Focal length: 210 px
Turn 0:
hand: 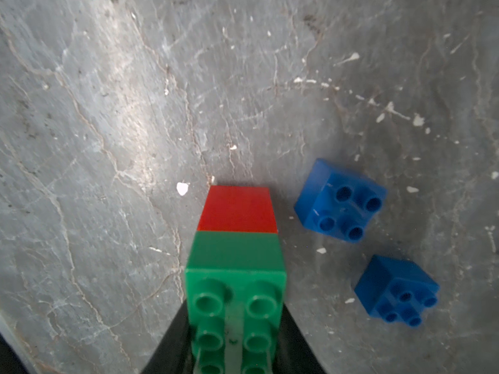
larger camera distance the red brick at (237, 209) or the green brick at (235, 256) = the red brick
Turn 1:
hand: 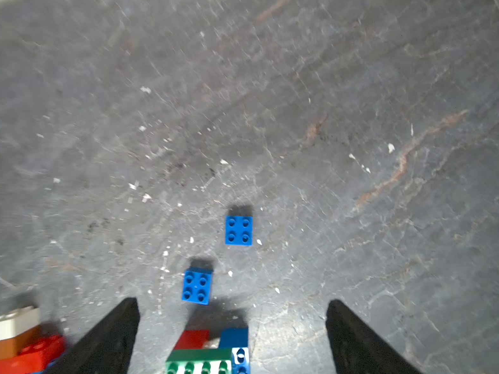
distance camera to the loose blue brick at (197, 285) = 24.3 centimeters
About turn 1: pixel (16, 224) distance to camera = 27.3 centimeters
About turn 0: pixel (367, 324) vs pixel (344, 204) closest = pixel (344, 204)
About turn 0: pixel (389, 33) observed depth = 10.2 centimeters
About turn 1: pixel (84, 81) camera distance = 29.5 centimeters
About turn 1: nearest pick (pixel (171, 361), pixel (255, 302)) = pixel (171, 361)
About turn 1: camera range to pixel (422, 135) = 27.9 centimeters
